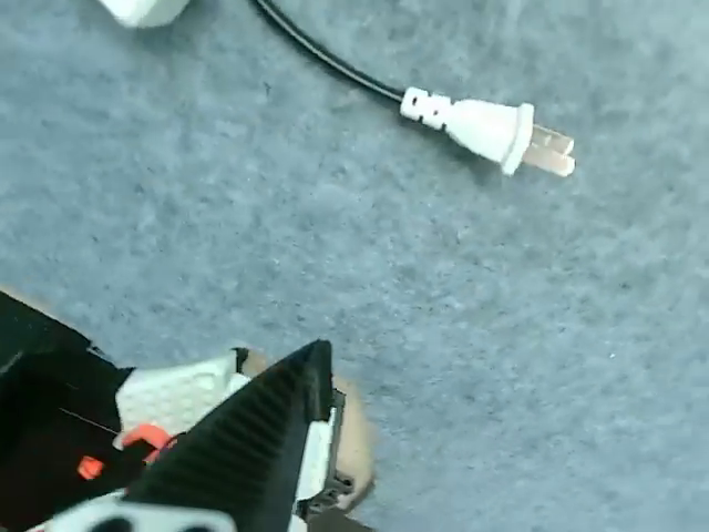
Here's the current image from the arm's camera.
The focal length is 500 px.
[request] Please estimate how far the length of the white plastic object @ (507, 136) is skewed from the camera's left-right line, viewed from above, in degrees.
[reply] 22°
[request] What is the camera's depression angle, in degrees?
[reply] 57°
